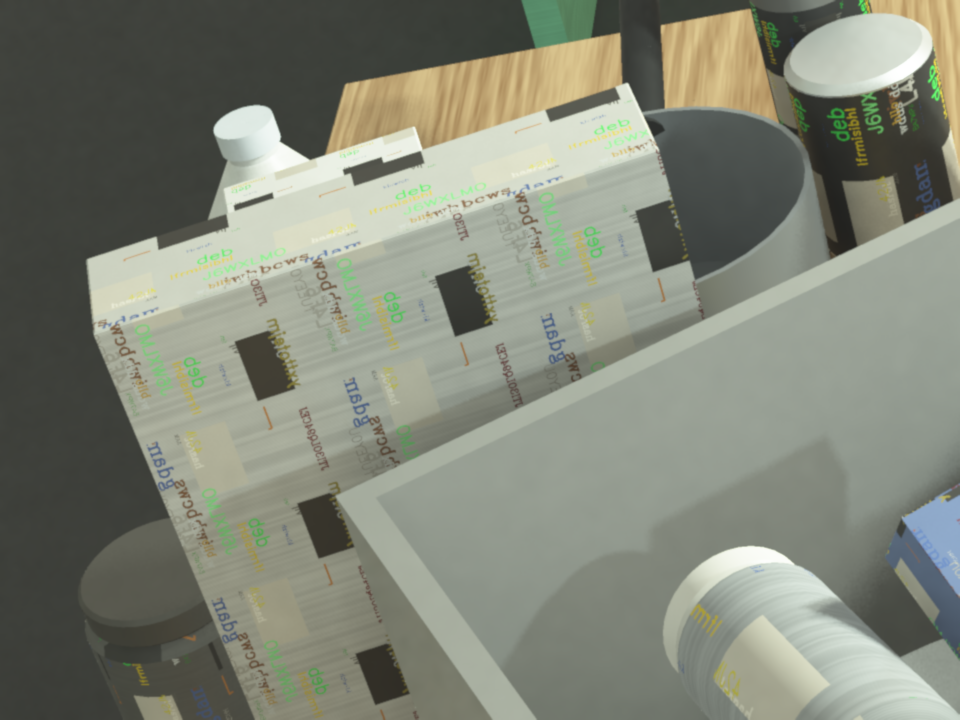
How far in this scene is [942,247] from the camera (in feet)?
3.62

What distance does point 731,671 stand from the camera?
996 millimetres

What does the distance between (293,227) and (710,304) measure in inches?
12.03

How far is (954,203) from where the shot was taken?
110.9cm

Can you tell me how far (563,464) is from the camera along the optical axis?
3.547 ft

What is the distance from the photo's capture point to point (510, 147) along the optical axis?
1.11 meters

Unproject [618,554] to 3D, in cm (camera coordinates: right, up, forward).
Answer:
(5.2, -7.3, 111.0)

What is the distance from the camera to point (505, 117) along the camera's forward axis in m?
1.71

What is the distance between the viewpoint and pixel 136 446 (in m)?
3.18

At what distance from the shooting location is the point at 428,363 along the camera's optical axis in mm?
1109

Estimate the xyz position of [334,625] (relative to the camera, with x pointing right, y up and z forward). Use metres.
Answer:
(-0.058, -0.105, 1.166)

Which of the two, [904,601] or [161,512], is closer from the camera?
[904,601]

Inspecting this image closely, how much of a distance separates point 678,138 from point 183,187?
218.9 cm

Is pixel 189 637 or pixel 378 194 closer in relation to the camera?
pixel 378 194

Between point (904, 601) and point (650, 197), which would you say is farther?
point (904, 601)

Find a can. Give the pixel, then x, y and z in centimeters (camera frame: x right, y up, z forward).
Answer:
(872, 125), at (19.1, 11.4, 142.8)

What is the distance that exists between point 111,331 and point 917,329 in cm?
30.4

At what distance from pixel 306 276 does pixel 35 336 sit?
238.6 centimetres
